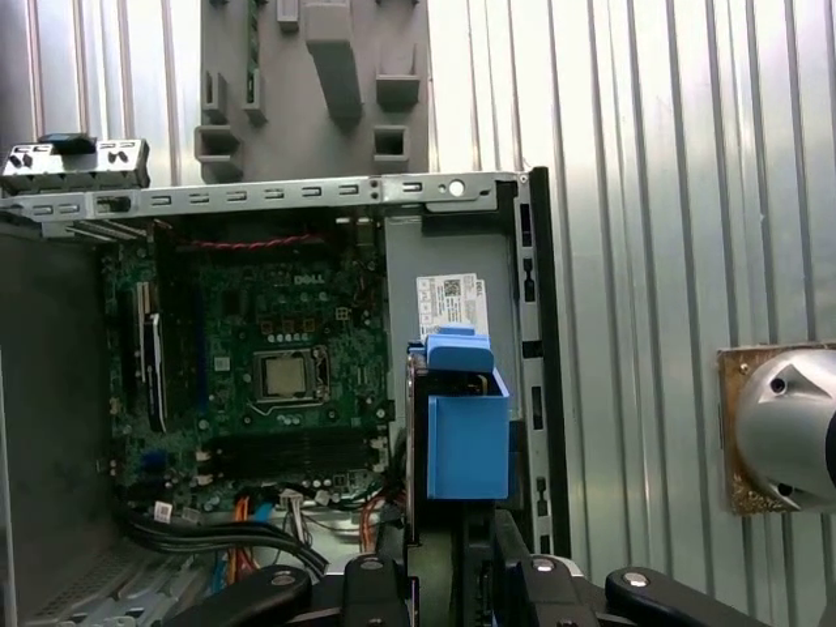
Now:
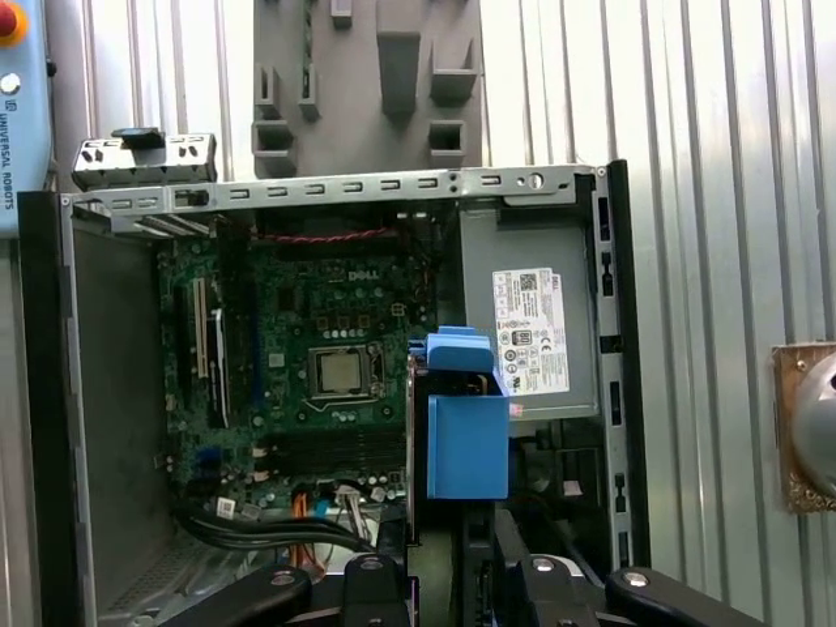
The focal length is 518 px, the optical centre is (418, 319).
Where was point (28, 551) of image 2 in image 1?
out of view
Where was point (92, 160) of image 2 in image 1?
[20, 165]
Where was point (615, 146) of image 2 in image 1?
[562, 151]
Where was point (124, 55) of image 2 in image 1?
[70, 58]
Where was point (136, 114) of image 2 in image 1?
[83, 117]
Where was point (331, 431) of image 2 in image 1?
[276, 435]
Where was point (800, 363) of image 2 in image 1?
[743, 366]
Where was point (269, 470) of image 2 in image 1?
[213, 474]
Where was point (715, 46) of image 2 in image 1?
[660, 53]
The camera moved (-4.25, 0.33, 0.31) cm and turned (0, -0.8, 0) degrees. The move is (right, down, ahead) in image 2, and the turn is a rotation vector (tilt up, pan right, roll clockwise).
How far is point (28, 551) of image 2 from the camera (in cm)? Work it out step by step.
Same point in image 1: out of view, so can't triangulate
Depth by eye ≈ 46.2 cm
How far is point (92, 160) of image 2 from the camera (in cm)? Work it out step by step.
Same point in image 1: (20, 165)
Lens distortion: small
Corrected for the turn = (20, 165) rotated by (0, 0.8, 0) degrees = (31, 167)
Disparity in x = 31 - 92 = -61 px
Pixels from centre = 31 - 418 = -387 px
Depth = (focal length * move right - pixels from centre * move ahead) / disparity = (518 * (-4.25) - (-387) * 0.31) / (-61) = (-2201.5 - (-119.97)) / (-61) = -2081.53 / (-61) = 34.1 cm
